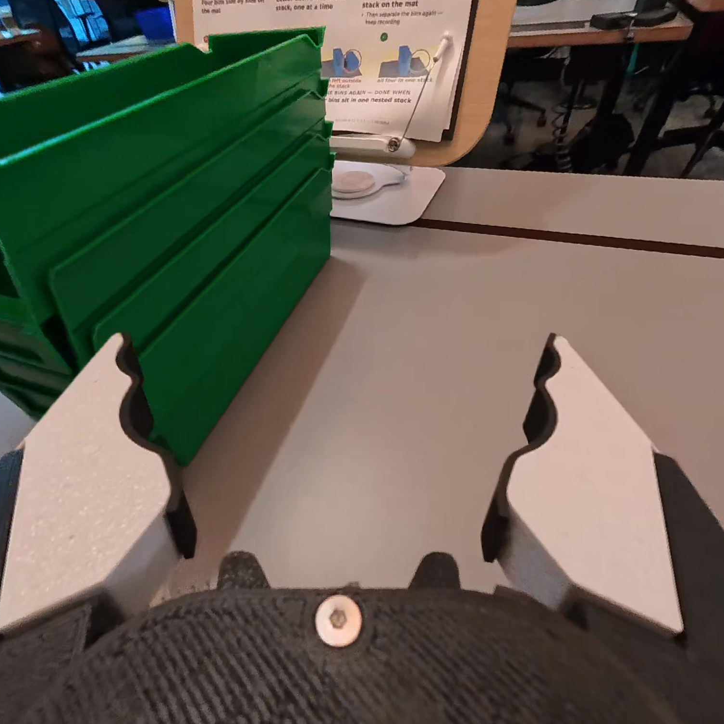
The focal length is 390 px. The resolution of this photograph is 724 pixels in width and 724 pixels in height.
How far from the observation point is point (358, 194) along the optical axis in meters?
0.499

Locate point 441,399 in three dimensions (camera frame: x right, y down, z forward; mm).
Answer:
(56, 26, 283)

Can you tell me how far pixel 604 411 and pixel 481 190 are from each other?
0.483 meters

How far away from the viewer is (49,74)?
274.1 centimetres

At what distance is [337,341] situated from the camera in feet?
1.076

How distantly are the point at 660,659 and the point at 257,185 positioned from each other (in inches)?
10.67

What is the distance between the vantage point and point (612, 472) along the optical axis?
0.078 m

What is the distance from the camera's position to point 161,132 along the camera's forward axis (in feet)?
0.542

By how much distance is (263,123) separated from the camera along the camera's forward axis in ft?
0.775

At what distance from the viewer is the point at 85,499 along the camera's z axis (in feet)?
0.217

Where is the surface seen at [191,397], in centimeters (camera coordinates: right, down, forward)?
(-10.6, 2.1, 23.3)

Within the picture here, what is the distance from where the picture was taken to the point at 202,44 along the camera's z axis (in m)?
0.386

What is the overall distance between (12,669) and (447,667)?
5.4 centimetres

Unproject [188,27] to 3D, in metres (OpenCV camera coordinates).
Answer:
(-0.186, -0.356, 0.389)

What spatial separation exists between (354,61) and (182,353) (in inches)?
12.59

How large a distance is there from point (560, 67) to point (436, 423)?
1595 millimetres

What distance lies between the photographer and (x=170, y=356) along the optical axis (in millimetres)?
205

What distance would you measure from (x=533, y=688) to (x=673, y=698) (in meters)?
0.019
